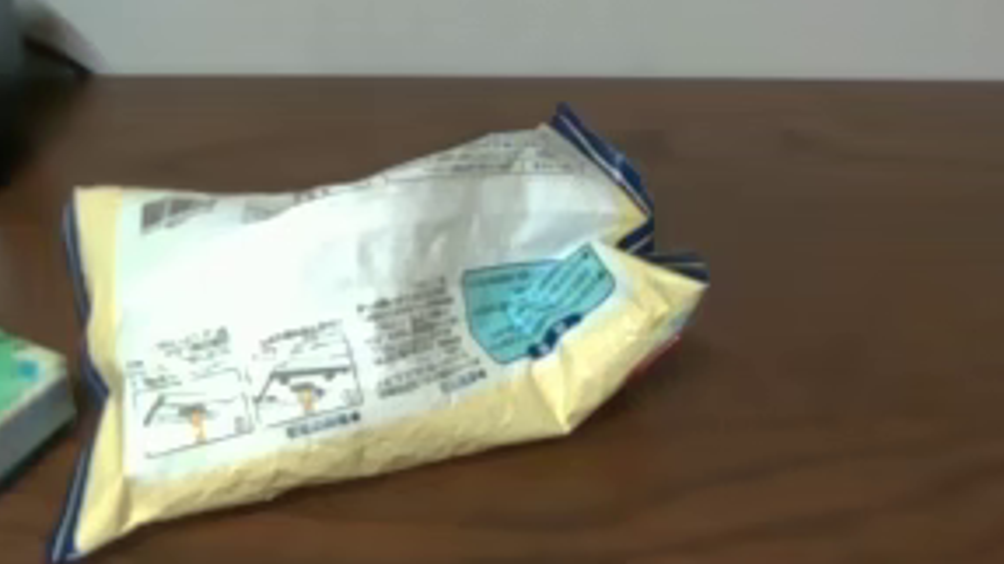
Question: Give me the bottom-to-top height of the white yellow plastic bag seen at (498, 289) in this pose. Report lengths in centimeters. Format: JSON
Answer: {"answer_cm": 7.4}

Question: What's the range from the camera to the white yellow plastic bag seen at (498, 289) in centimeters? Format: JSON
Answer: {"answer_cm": 34.8}

